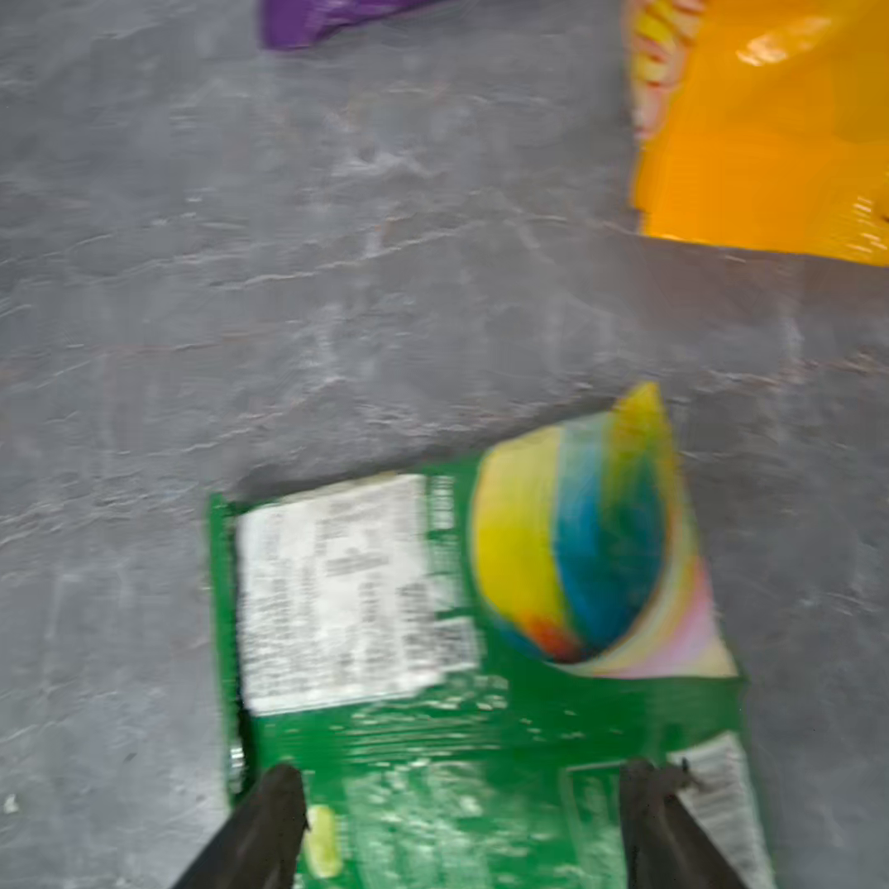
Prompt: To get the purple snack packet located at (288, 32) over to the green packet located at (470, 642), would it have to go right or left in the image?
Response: right

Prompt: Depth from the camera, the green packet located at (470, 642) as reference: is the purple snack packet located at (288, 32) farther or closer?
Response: farther

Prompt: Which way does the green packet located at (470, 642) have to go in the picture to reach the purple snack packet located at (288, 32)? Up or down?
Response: up

